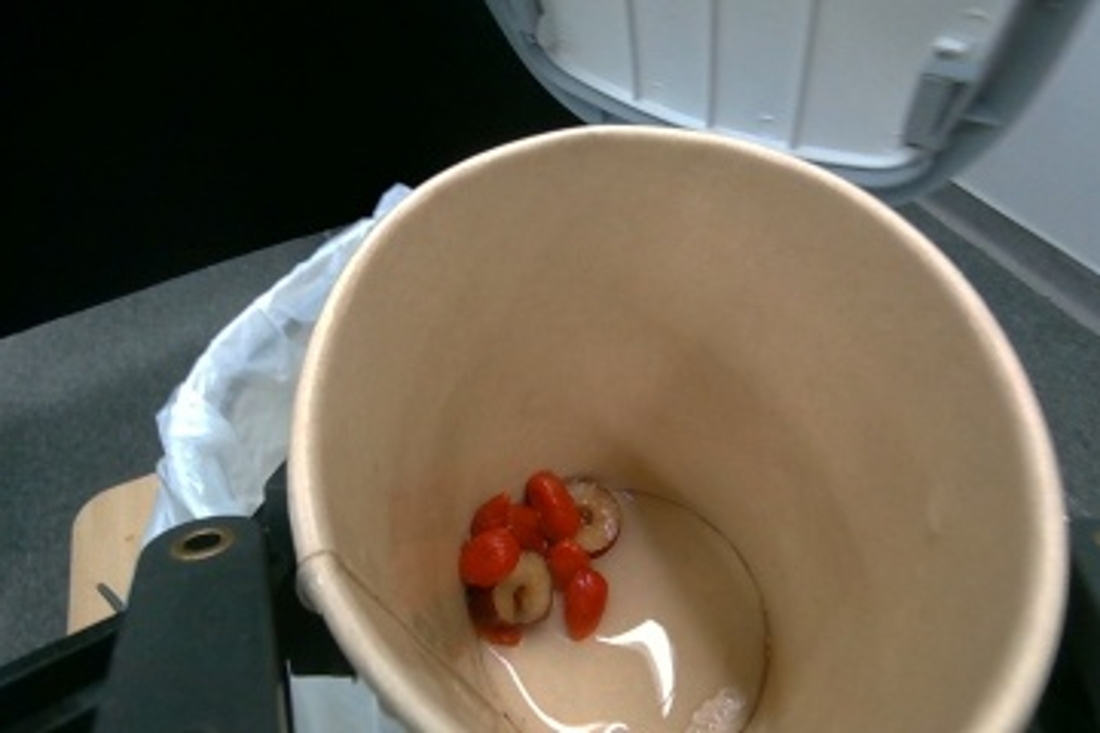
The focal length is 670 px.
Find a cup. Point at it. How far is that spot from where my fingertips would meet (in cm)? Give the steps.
Where the fingertips would meet: pixel (613, 404), depth ≈ 11.2 cm
Cup: pixel (679, 349), depth ≈ 13.9 cm
Ahead = object depth - fingertip depth = 13.9 - 11.2 = 2.7 cm
Right of the fingertips ≈ 1.6 cm
Down from the fingertips ≈ -1.0 cm
Straight-line distance = sqrt(ahead^2 + right^2 + down^2) = sqrt(2.7^2 + 1.6^2 + (-1.0)^2) = 3.3 cm
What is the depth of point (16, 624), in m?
1.003
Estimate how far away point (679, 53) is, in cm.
23.5
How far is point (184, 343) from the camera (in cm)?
138.8
